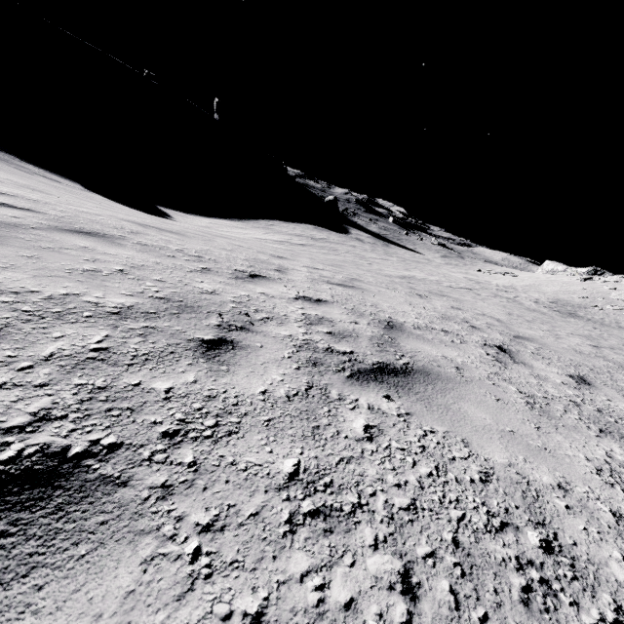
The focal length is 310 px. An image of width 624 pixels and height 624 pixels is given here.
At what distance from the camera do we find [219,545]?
912mm

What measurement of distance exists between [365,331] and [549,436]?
6.15ft

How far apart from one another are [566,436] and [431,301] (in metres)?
6.19

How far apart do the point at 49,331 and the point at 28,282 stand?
734mm

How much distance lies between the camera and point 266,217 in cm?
4169

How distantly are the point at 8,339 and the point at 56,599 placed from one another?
4.13 feet

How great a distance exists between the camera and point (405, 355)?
10.5 feet

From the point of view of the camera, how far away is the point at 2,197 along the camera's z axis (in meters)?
4.41

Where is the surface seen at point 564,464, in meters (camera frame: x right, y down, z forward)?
(1.64, 1.00, 2.04)

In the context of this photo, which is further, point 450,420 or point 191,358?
point 450,420

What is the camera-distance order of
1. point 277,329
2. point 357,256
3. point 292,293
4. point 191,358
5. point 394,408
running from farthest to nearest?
point 357,256 → point 292,293 → point 277,329 → point 394,408 → point 191,358

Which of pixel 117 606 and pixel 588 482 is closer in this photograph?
pixel 117 606

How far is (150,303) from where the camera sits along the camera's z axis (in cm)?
241

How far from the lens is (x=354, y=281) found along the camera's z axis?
7922 mm

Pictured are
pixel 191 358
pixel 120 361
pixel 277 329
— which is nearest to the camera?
pixel 120 361

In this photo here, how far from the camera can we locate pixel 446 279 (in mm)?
20922

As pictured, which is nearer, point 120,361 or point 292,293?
point 120,361

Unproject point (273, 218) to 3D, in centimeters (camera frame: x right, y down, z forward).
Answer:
(-528, -1278, 4281)

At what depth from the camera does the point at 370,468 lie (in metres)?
1.42

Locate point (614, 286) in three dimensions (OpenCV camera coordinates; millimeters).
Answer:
(30595, -2611, 31531)

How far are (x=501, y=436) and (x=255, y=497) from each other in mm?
1821

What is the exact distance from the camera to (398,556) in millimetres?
1051

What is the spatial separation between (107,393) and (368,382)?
1.61m
